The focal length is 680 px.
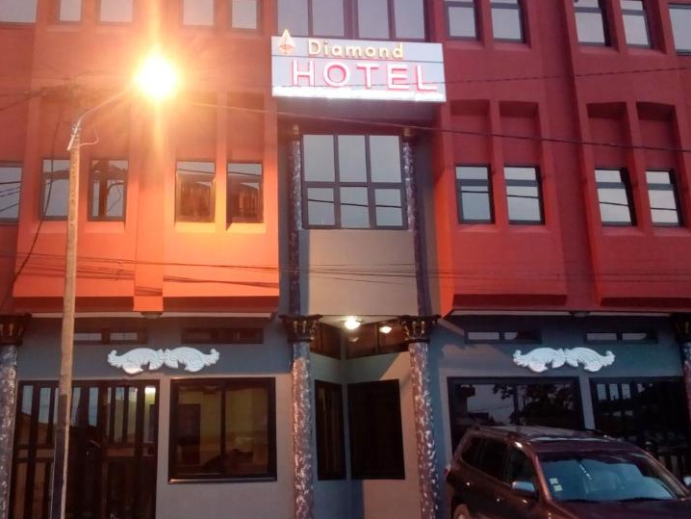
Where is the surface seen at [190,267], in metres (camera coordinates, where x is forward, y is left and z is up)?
(12.67, 2.94, -0.15)

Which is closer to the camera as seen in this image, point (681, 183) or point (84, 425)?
point (84, 425)

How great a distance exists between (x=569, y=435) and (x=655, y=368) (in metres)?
6.01

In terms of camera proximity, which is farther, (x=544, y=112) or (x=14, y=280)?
(x=544, y=112)

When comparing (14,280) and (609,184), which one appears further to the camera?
(609,184)

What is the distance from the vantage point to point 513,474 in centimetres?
959

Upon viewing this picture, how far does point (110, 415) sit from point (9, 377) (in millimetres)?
2049

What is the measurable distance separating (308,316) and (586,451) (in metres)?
5.82

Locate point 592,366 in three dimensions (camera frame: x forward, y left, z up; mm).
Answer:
(14736, -5146, -2233)

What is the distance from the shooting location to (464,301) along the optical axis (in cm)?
1374

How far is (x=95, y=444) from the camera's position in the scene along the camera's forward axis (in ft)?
42.0

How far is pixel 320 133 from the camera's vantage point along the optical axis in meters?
14.8

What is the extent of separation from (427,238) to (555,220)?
2618 millimetres

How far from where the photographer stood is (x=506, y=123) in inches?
590

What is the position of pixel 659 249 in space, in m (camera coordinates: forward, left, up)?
(14.50, -6.43, 0.21)

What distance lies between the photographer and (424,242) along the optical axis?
570 inches

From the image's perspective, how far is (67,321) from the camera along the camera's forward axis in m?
10.5

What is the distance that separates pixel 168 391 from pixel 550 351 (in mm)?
7901

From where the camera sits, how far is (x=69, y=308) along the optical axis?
34.6 ft

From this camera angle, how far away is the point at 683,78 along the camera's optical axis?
52.8 feet

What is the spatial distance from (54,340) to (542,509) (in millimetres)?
9430
